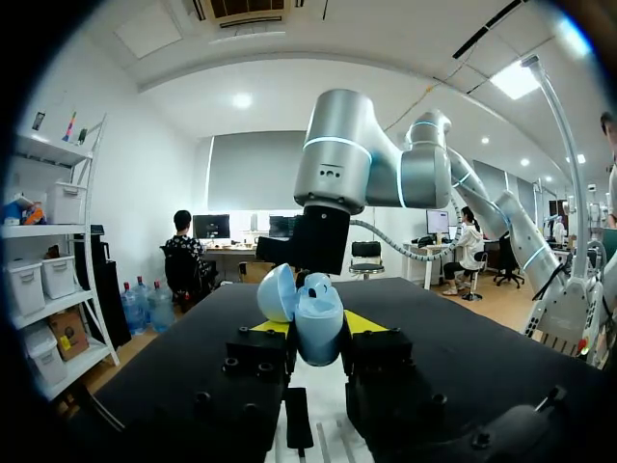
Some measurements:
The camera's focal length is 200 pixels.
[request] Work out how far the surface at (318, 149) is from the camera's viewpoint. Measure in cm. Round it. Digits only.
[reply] 23
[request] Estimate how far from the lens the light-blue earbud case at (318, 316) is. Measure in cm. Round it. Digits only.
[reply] 9
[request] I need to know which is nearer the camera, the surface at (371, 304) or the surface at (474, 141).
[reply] surface at (371, 304)
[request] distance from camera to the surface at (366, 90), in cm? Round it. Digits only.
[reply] 175
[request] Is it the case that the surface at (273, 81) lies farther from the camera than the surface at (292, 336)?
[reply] yes
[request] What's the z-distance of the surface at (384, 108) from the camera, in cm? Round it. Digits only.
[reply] 209
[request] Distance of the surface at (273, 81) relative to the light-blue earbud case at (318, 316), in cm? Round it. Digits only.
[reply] 227
